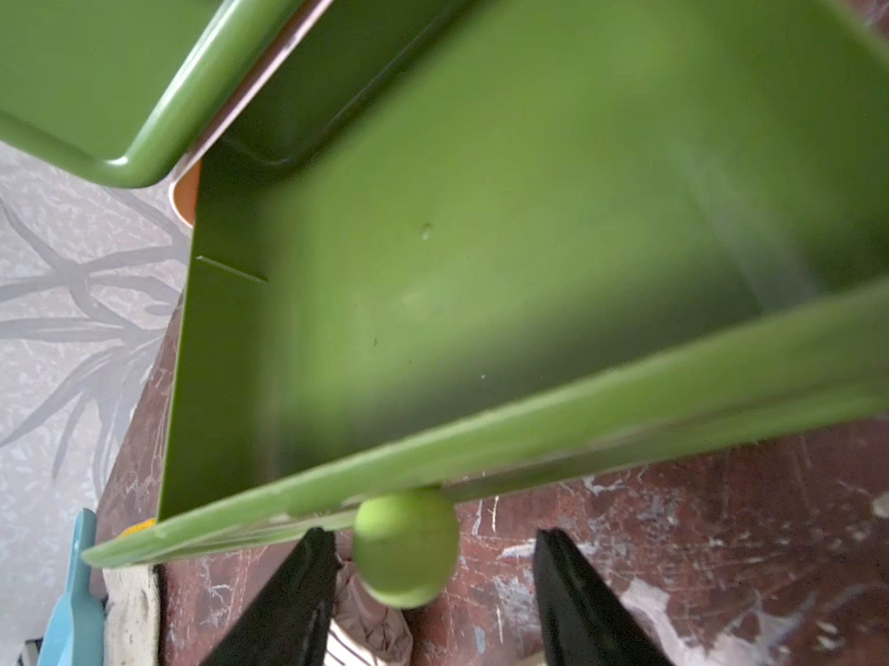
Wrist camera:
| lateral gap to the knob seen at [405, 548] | Left 0.2 inches. |
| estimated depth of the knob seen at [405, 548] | 3.1 inches. |
